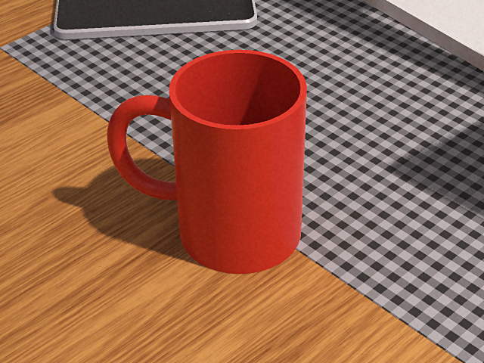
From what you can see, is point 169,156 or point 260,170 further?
point 169,156

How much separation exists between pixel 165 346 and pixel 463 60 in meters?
0.308

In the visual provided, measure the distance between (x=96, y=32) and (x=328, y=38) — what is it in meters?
0.162

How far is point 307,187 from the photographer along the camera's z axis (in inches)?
21.32

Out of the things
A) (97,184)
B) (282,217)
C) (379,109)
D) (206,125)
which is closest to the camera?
(206,125)

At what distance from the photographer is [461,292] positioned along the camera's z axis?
18.86 inches

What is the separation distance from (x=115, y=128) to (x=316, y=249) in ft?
0.406

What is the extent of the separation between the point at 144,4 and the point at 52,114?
130 mm

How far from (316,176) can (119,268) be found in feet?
0.426

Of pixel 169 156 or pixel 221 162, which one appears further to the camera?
pixel 169 156

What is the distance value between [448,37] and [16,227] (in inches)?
12.46

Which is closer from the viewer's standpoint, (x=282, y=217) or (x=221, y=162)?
(x=221, y=162)

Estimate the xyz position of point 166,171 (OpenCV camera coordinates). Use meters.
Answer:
(-0.044, -0.006, 0.555)

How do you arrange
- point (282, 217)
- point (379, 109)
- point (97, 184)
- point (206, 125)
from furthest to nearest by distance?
point (379, 109), point (97, 184), point (282, 217), point (206, 125)

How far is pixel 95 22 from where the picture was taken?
66.6 centimetres

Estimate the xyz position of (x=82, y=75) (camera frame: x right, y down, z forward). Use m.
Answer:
(-0.106, -0.071, 0.631)

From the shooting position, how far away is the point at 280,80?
0.477m

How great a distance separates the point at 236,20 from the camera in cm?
66.6

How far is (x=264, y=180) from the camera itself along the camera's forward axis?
0.452m

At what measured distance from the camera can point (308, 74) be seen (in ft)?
2.062

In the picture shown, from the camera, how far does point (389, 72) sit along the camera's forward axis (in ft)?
2.065

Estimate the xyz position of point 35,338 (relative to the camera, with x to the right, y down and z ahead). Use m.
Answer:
(-0.101, 0.076, 0.460)

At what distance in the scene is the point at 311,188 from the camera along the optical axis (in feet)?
1.775
